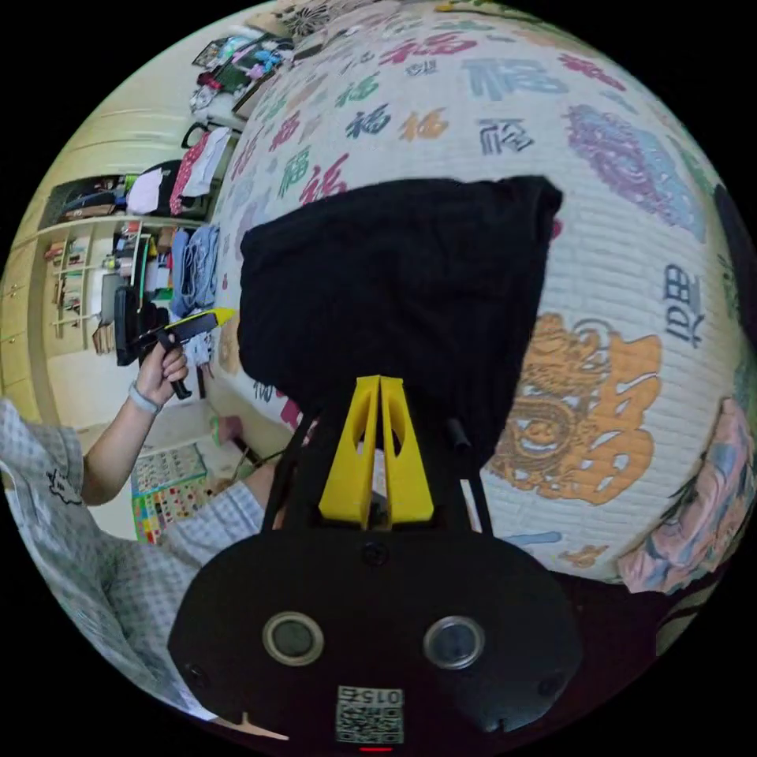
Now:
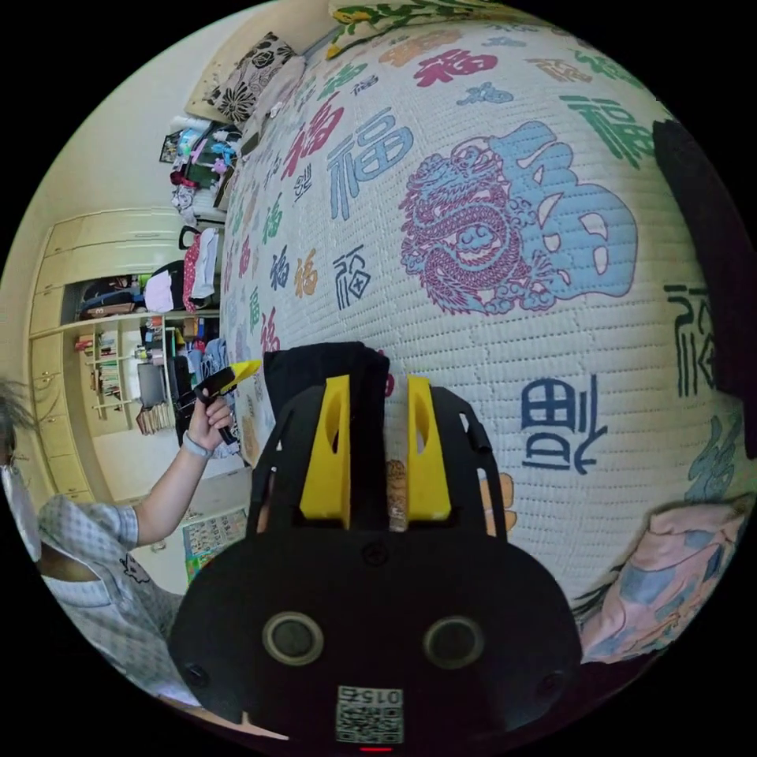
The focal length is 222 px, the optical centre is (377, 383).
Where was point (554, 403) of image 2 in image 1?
[681, 285]
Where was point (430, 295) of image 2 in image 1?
[599, 176]
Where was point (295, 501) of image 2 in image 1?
on the gripper
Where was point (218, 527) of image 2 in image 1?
[167, 462]
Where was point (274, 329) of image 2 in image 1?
[339, 174]
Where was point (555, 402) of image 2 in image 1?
[681, 285]
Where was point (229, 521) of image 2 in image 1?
[180, 456]
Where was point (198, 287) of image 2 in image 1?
[192, 185]
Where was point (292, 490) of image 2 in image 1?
on the gripper
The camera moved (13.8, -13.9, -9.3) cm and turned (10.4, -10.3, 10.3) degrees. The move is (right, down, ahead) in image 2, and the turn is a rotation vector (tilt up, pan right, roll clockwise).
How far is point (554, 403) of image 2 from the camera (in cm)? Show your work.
Match in image 1: (681, 285)
Lens distortion: too large to triangulate
Depth ≈ 12.2 cm
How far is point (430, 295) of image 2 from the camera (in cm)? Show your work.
Match in image 1: (599, 176)
Lens distortion: too large to triangulate
Depth ≈ 17.0 cm
